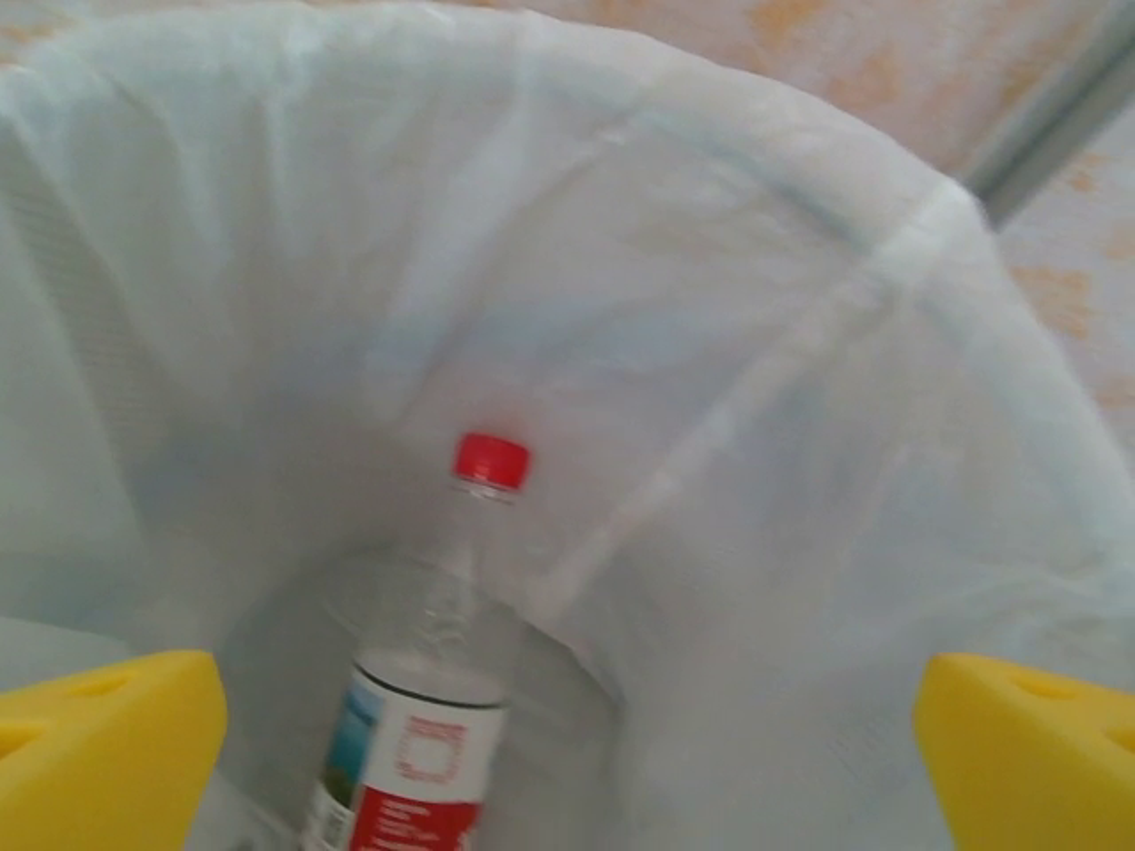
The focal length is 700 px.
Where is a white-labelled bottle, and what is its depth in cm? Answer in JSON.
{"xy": [408, 766], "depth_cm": 25.6}
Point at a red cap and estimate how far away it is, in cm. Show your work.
Position in the image: (486, 460)
Edges: (458, 452), (526, 470)
Span in pixels = √((526 - 458)² + (470 - 452)²) = 70 px
True span ≈ 2.9 cm
Distance from the camera = focal length · true span / span in pixels = 700 · 2.9 / 70 = 29.0 cm
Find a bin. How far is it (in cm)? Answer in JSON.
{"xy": [313, 243], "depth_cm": 19.3}
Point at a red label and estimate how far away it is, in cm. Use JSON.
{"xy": [392, 823], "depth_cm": 25.6}
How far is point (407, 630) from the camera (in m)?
0.285
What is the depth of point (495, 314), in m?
0.233
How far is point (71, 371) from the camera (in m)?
0.165
